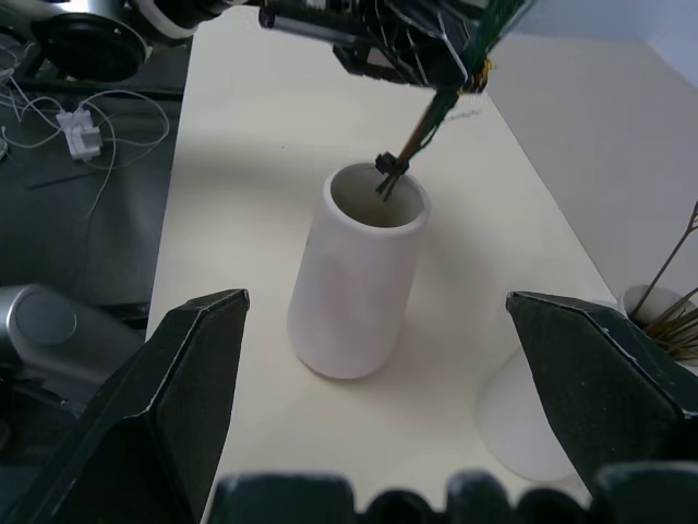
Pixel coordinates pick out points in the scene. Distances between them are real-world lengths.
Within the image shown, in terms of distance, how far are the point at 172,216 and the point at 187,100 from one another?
17.7cm

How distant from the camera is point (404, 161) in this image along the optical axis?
210 millimetres

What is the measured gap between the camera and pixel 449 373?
0.32m

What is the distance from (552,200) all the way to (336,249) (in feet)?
1.15

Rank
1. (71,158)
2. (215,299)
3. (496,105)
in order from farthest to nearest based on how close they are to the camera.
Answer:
(71,158), (496,105), (215,299)

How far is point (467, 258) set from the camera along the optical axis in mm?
393

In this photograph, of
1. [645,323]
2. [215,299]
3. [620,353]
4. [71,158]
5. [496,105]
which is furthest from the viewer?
[71,158]

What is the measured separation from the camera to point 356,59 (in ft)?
0.67

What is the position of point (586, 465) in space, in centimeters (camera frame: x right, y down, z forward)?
(4.3, 3.6, 7.5)

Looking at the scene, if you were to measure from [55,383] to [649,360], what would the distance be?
485mm

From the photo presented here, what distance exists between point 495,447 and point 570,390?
0.732ft

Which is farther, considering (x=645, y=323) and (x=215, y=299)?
(x=645, y=323)

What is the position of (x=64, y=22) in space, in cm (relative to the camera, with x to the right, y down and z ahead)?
(-17.8, -15.2, 27.2)

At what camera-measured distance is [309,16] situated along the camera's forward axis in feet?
0.61

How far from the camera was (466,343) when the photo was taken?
1.099ft

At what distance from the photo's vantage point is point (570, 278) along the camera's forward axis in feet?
1.32

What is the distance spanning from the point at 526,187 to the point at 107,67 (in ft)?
1.35

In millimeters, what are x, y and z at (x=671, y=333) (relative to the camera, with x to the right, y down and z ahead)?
(152, 34, 198)

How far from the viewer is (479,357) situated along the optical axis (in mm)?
330

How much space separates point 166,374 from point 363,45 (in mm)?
180

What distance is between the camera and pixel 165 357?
2.58 inches

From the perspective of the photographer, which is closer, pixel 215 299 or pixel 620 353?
pixel 620 353
